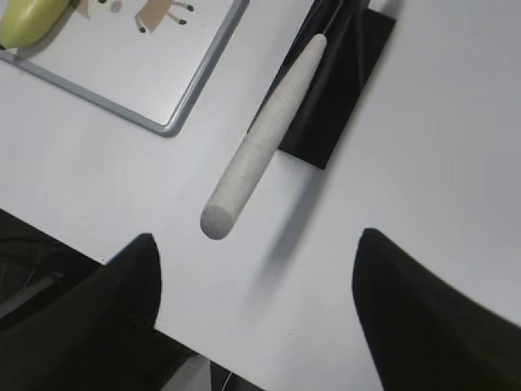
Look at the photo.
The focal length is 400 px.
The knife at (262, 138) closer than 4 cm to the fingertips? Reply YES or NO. NO
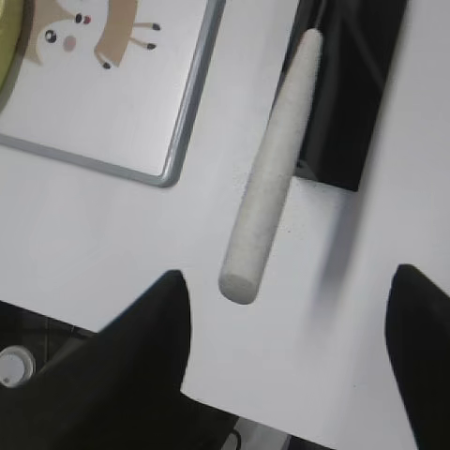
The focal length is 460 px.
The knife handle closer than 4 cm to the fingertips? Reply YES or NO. NO
